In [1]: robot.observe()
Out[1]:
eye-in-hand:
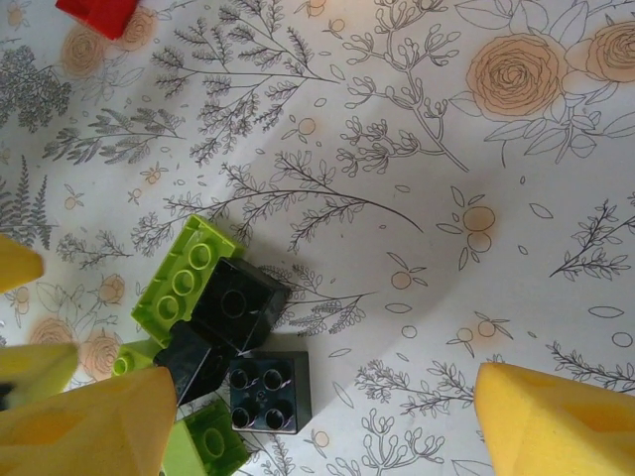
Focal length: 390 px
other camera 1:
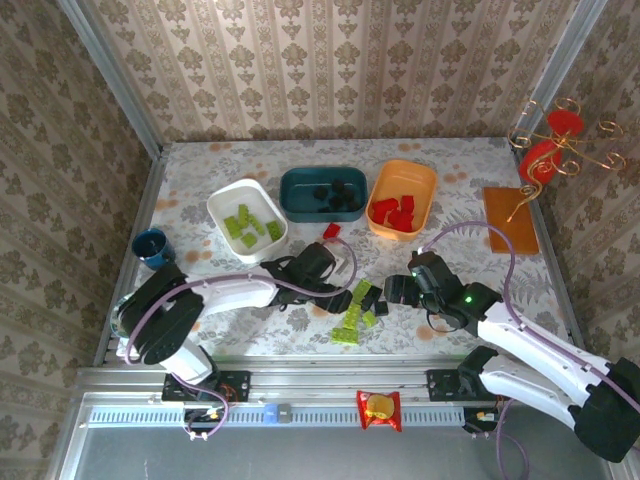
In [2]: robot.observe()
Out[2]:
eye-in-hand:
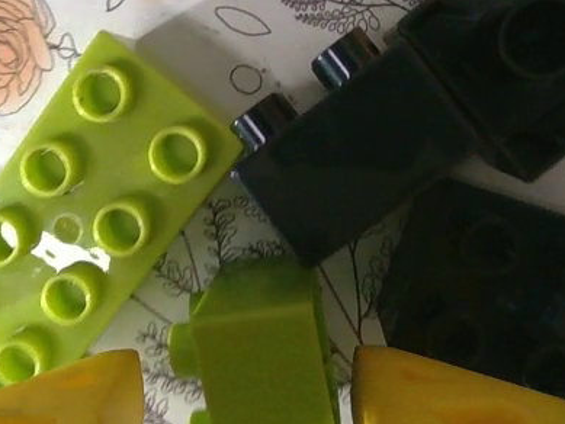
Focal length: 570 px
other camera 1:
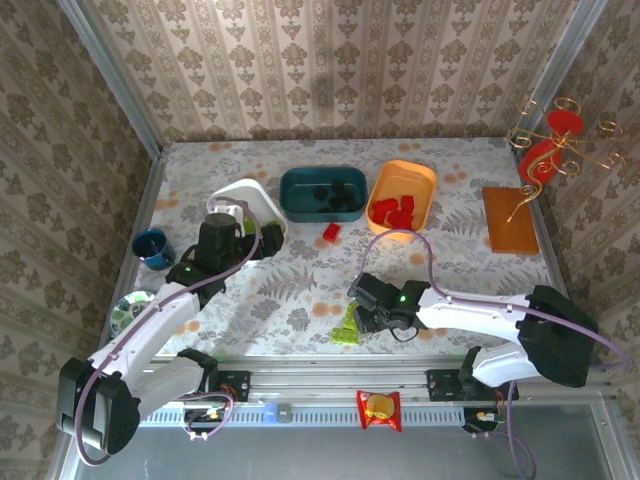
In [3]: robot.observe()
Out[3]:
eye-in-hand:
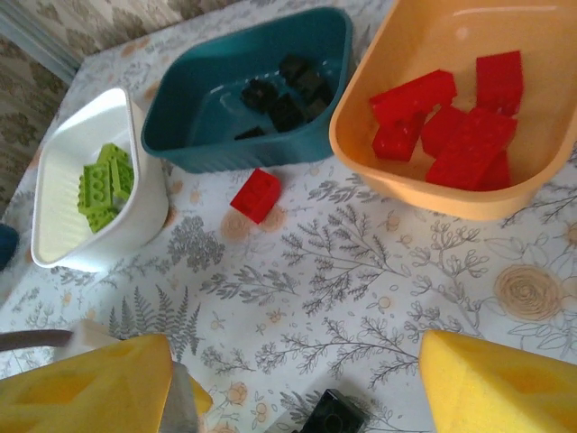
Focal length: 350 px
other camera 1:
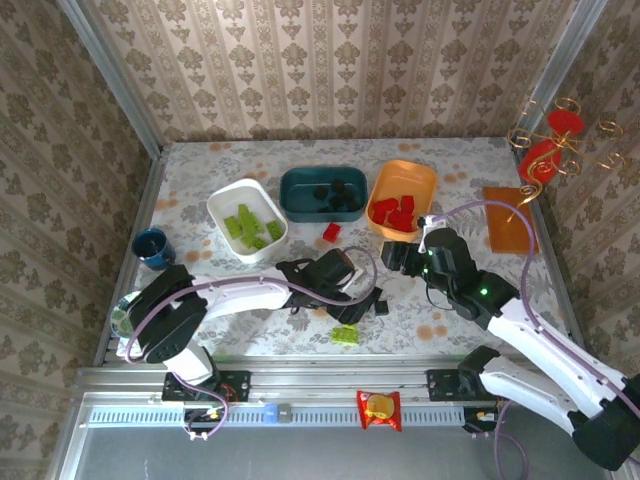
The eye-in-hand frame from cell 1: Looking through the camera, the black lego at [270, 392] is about 17 centimetres away.
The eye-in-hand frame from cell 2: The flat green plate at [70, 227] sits 10 centimetres from the camera.
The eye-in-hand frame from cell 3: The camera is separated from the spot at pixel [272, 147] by 33 centimetres.
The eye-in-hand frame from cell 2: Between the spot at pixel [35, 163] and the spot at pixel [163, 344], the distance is 5 centimetres.
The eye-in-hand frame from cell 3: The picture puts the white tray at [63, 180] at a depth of 49 centimetres.
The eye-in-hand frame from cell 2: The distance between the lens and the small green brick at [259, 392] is 9 centimetres.
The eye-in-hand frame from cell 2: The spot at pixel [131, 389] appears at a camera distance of 9 centimetres.
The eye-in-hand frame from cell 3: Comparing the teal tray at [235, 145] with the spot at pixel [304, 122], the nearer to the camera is the teal tray at [235, 145].
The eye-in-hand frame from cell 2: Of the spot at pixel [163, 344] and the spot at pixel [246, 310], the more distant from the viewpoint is the spot at pixel [163, 344].
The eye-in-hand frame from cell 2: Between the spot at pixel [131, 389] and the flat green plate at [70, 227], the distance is 3 centimetres.
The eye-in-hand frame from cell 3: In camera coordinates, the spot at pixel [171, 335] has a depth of 35 centimetres.
